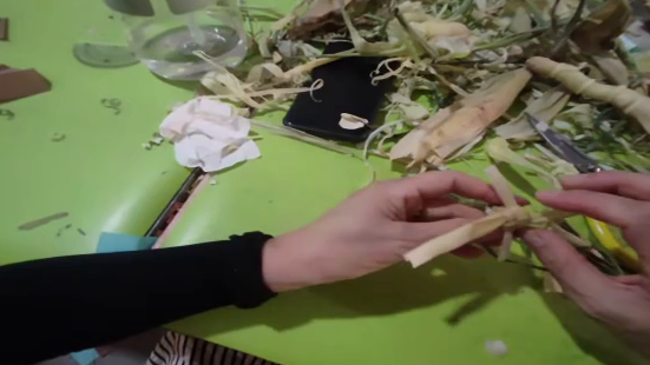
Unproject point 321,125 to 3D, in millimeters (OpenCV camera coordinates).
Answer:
(-4, -68, 338)

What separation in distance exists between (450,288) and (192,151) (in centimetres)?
24.1

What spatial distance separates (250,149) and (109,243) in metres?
0.144

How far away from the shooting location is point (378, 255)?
0.203 metres

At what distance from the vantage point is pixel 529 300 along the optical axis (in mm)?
264

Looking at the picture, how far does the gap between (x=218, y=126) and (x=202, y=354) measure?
1.132 feet

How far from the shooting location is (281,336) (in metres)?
0.236

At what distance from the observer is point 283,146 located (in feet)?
1.067

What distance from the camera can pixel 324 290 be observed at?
0.253 m

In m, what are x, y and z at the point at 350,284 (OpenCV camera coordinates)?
(0.017, 0.093, 0.258)

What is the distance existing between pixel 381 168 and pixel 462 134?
0.262ft

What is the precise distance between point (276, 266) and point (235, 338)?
8.6 cm

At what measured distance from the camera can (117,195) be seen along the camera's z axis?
288 millimetres

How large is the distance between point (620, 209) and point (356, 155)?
0.630 feet

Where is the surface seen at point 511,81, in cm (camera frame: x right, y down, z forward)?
(16.8, -12.0, 34.8)

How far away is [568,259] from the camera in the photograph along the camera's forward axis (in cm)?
20.1

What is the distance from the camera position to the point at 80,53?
385 millimetres

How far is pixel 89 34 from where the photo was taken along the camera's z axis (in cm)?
40.2
